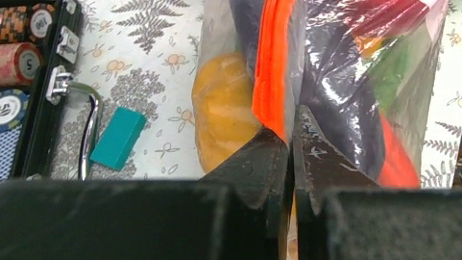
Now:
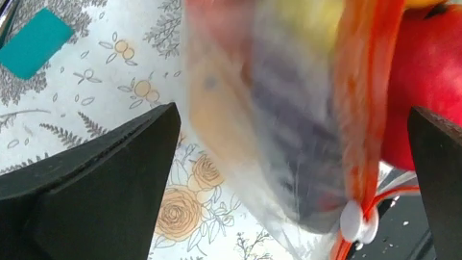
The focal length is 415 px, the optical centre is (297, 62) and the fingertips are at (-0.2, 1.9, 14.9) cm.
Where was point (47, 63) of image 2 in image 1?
[132, 151]
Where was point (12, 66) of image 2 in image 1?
[106, 162]
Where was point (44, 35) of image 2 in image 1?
[124, 130]
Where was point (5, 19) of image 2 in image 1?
[92, 128]
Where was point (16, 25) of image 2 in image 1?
[101, 132]
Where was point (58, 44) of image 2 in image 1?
[136, 133]
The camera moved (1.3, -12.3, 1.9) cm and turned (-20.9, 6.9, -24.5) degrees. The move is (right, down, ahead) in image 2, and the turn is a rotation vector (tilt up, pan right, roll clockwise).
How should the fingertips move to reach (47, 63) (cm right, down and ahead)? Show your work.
Match in image 1: (132, 151)
Lens distortion: small
With the camera's turn undone = (132, 151) rotated by (20.9, -6.9, 24.5) degrees = (77, -92)
Parallax in y = -92 - 63 = -155 px
Pixels from centre = -92 - 62 = -154 px
Depth = (focal length * move down - pixels from centre * move ahead) / parallax = (415 * (-12.3) - (-154) * 1.9) / (-155) = (-5104.5 - (-292.6)) / (-155) = -4811.9 / (-155) = 31.0 cm
Right of the camera ≈ -18.9 cm
Down from the camera ≈ 0.1 cm
From the fingertips = (right, down, depth) - fingertips = (-18.9, 0.1, 31.0) - (-0.2, 1.9, 14.9) = (-18.7, -1.8, 16.1) cm
Between the fingers? no
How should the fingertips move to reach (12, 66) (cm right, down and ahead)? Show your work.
Match in image 1: (106, 162)
Lens distortion: small
With the camera's turn undone = (106, 162) rotated by (20.9, -6.9, 24.5) degrees = (45, -93)
Parallax in y = -93 - 66 = -159 px
Pixels from centre = -93 - 62 = -155 px
Depth = (focal length * move down - pixels from centre * move ahead) / parallax = (415 * (-12.3) - (-155) * 1.9) / (-159) = (-5104.5 - (-294.5)) / (-159) = -4810 / (-159) = 30.3 cm
Right of the camera ≈ -21.1 cm
Down from the camera ≈ 0.4 cm
From the fingertips = (right, down, depth) - fingertips = (-21.1, 0.4, 30.3) - (-0.2, 1.9, 14.9) = (-20.9, -1.5, 15.4) cm
Between the fingers? no
